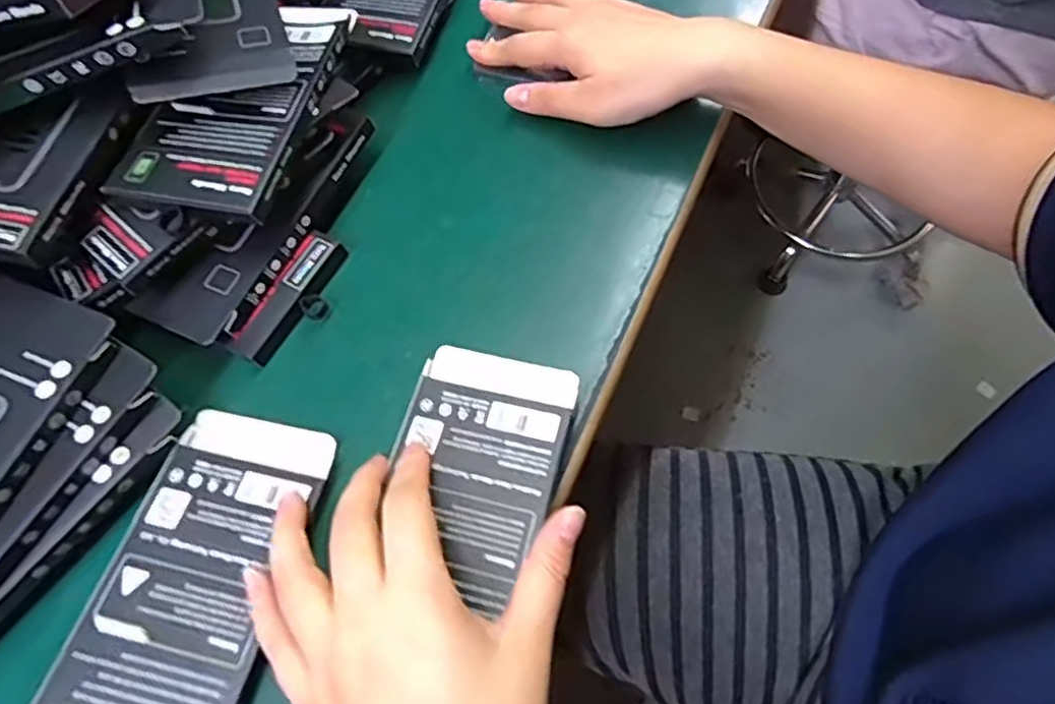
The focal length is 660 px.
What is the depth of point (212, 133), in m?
0.343
